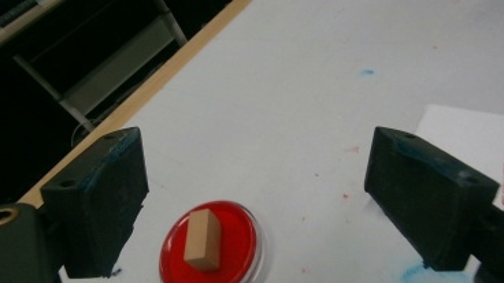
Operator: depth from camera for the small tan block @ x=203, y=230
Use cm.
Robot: 19.3
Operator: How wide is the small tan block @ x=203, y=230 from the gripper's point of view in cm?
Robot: 2.3
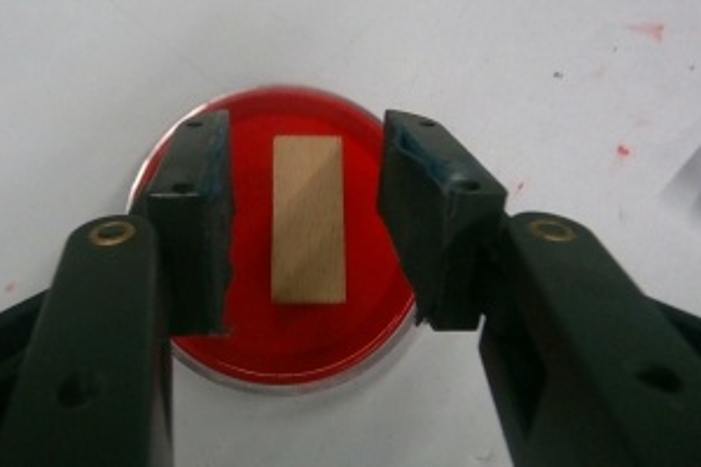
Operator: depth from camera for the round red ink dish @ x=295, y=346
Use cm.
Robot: 12.2
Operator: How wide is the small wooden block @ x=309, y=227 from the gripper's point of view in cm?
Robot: 1.4
